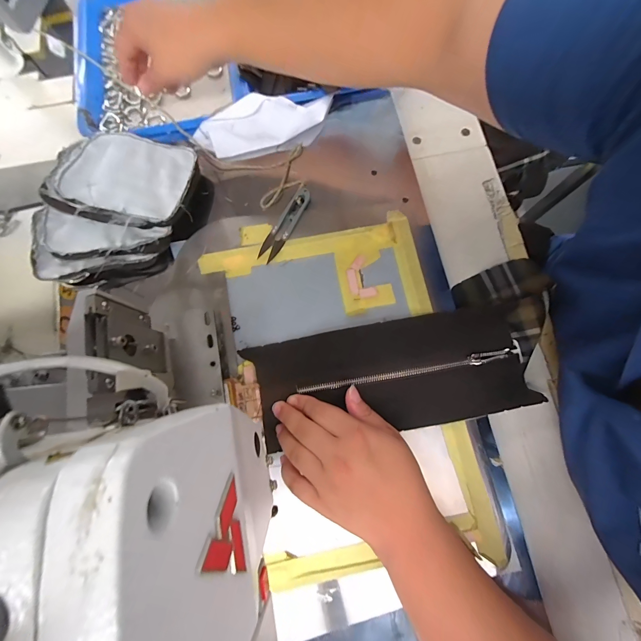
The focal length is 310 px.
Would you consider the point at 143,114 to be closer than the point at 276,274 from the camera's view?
No

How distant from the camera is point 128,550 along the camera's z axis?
0.251 feet

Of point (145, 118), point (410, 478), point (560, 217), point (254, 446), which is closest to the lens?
point (254, 446)

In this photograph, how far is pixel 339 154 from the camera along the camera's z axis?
1.553ft

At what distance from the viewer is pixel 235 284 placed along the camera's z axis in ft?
1.186

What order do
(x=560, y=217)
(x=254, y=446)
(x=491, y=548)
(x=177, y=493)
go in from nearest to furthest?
(x=177, y=493) → (x=254, y=446) → (x=491, y=548) → (x=560, y=217)

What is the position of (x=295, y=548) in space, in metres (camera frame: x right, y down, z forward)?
(-0.025, 0.228, 0.306)

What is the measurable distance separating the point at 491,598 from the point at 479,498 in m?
0.081

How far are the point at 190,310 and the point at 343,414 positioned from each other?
20.8 cm

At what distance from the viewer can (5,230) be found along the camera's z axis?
1.294ft

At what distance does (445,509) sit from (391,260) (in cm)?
26.8

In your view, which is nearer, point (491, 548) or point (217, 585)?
point (217, 585)

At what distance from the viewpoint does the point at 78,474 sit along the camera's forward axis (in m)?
0.082

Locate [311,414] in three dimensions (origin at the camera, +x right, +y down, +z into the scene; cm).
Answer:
(-0.9, 9.1, 29.8)

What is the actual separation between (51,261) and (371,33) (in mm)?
414

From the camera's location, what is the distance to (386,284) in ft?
1.168

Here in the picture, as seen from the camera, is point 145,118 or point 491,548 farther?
point 145,118

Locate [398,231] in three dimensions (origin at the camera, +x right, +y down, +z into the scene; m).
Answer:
(0.093, -0.107, 0.366)

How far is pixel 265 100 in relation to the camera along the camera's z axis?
38.8cm

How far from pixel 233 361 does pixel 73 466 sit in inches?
10.21

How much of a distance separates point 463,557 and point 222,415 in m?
0.252

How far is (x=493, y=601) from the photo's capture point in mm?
245

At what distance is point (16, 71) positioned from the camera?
1.529 feet
